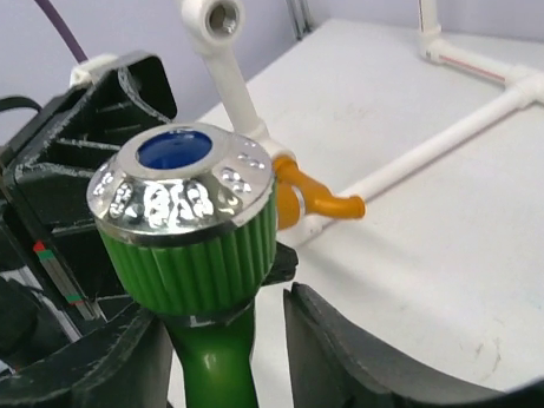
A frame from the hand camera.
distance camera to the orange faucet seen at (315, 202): 37.6 centimetres
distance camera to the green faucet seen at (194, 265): 10.0 centimetres
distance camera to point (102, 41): 75.6 centimetres
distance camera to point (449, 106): 66.0 centimetres
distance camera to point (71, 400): 5.6 centimetres
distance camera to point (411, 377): 7.4 centimetres
